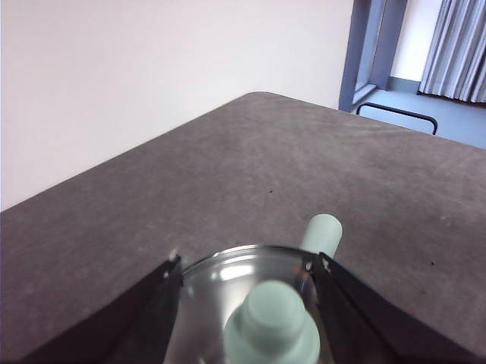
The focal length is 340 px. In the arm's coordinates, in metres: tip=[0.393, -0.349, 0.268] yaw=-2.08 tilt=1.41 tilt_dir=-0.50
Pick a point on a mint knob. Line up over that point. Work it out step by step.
Mint knob: pixel (271, 329)
Going straight down, the gripper lands at: (254, 346)
Gap right in the image ≈ 0.008 m
Gap up in the image ≈ 0.004 m
Image right, in the arm's axes = (cos(yaw), sin(yaw)) = (cos(-2.08), sin(-2.08)) = (-0.487, -0.873)
Image up, in the arm's axes = (-sin(yaw), cos(yaw)) = (0.873, -0.487)
Move = gap right × image right + gap up × image up = 0.008 × (-0.487, -0.873) + 0.004 × (0.873, -0.487) = (0.000, -0.009) m
New position = tip + move = (0.393, -0.349) + (0.000, -0.009) = (0.393, -0.358) m
Length of the move = √(0.000² + (-0.009)²) = 0.009 m
Lined up already (within 0.02 m)? 0.009 < 0.02, so yes
